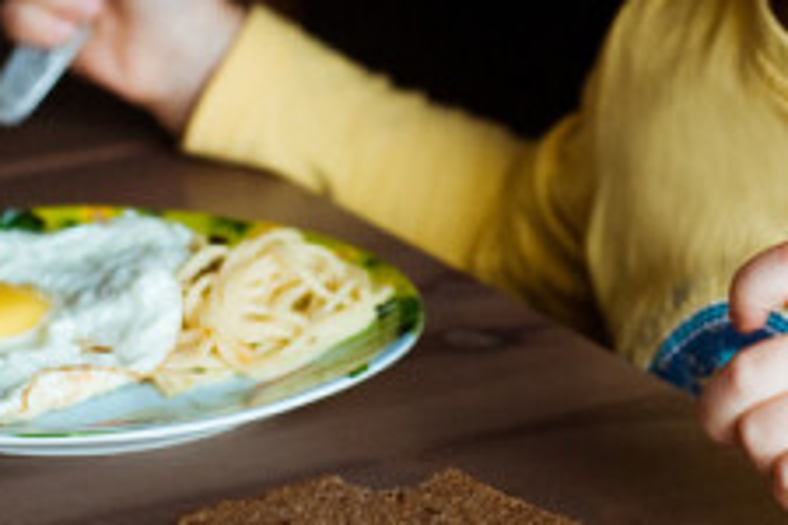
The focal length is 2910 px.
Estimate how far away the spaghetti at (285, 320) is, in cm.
94.3
